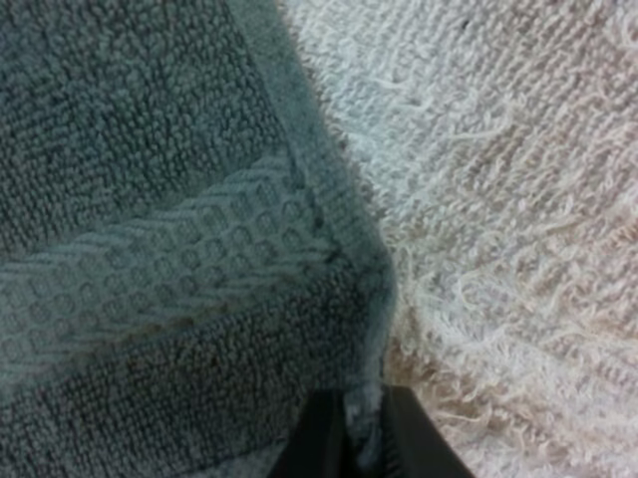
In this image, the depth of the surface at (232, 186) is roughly fifteen centimetres.
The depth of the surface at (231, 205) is fifteen centimetres.
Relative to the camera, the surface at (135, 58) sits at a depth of fourteen centimetres.
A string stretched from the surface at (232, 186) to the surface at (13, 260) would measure six centimetres.
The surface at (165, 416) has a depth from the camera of sixteen centimetres.
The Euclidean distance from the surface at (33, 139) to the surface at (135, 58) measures three centimetres.
